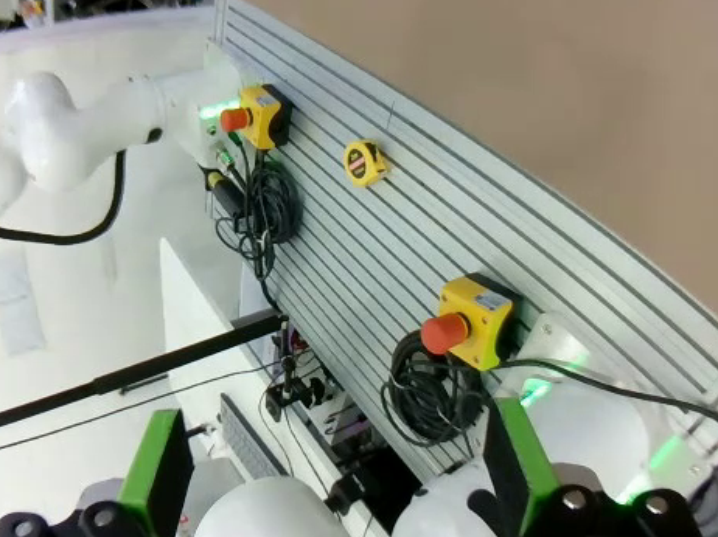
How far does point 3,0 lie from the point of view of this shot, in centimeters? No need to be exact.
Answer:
308 cm
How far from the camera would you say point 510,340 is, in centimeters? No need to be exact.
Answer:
61 cm
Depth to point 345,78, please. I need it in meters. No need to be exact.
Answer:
0.73 m
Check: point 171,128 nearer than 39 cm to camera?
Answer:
no
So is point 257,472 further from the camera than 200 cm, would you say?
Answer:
no
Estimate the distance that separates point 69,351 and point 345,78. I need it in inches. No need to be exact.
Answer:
81 in
